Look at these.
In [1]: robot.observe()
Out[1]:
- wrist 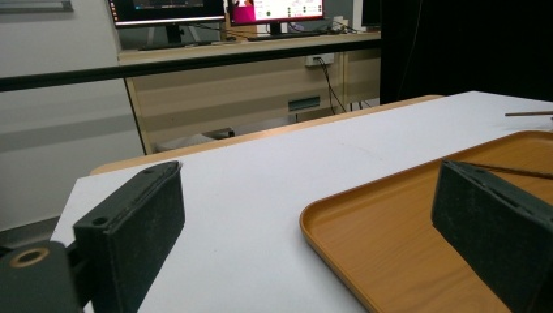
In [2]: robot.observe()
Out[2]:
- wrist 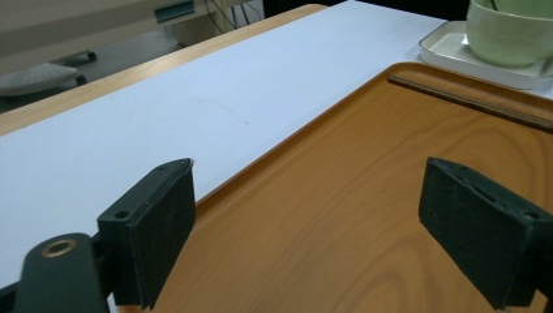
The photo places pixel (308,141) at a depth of 0.257 m.
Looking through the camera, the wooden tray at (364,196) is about 0.210 m away.
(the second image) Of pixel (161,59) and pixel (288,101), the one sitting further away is pixel (161,59).
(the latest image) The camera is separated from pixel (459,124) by 0.269 m.
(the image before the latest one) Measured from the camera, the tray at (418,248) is 0.213 m away.
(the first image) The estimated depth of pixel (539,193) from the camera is 0.264 m.
